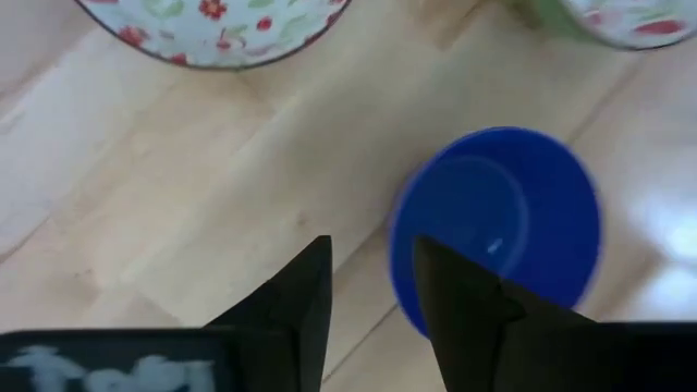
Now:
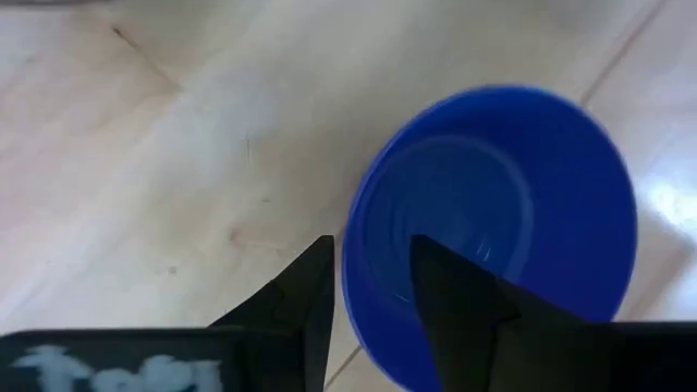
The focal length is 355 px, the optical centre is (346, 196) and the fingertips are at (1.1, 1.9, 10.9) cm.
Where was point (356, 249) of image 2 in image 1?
[395, 240]
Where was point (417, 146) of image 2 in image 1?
[448, 165]
